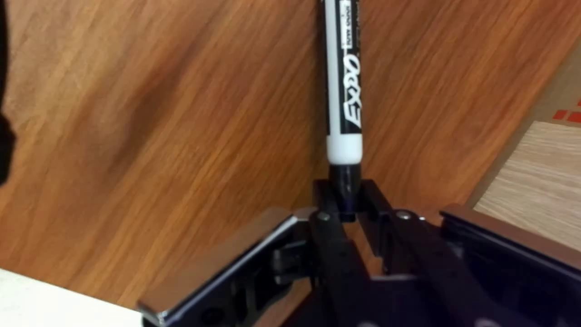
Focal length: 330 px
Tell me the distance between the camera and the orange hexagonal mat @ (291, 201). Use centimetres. Can't see any orange hexagonal mat
Guess how far point (313, 83) is from the lens. Use centimetres. 16.7 cm
What's the z-distance of point (46, 287) from the camera? Use centimetres. 16.0 cm
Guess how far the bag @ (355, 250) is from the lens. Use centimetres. Bag not found
